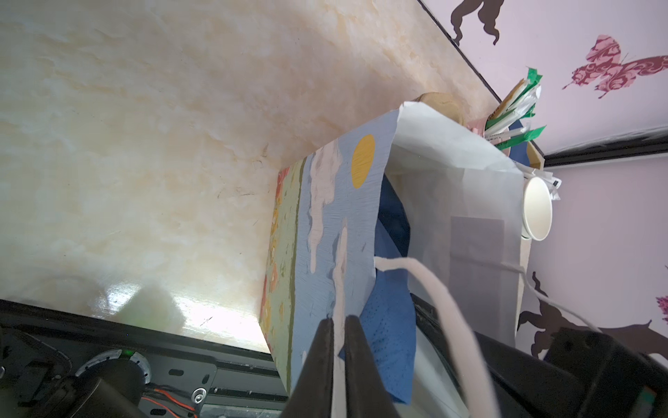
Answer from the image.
Question: What's the camera's distance to the spot at pixel (x=598, y=292)?
Answer: 63.3 cm

Question: How far off is the spot at pixel (x=510, y=244) from whoever took this picture?
Answer: 16.9 cm

Question: How far into the scene is the spot at pixel (x=508, y=143), counting from the camera?
Answer: 38.0 cm

Question: Identify the one closer to the camera: the spot at pixel (x=491, y=263) or the spot at pixel (x=162, y=371).
Answer: The spot at pixel (x=491, y=263)

Question: Work out how far the spot at pixel (x=279, y=38) is from the camera's viewpoint.
Answer: 36.2 cm

Question: Determine whether the spot at pixel (x=280, y=16) is located at a distance greater than 51 cm from the camera. True or false?
Answer: False

